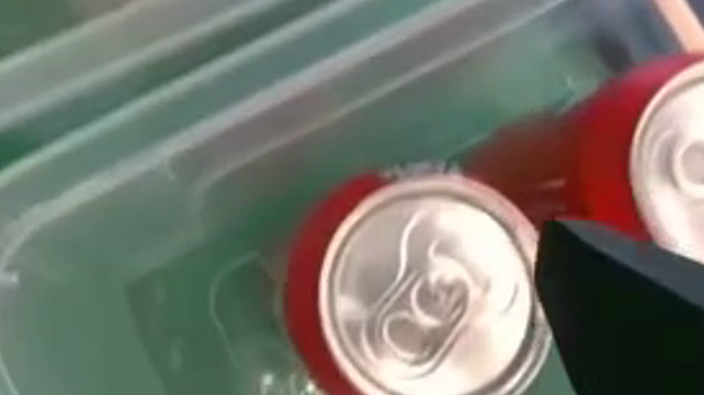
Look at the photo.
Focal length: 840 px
Query: How far into the scene is pixel (44,383), counting from the camera? (in meters) Round it.
Result: around 0.17 m
Query: How far off is pixel (438,262) from whoever took this picture? (in meters) Round it.
Result: around 0.20 m
Query: Is it more than 0.13 m from the camera to pixel (3,16)?
Result: yes
Query: What's the z-distance of pixel (605,319) from the camera? (in meters) Round it.
Result: around 0.10 m
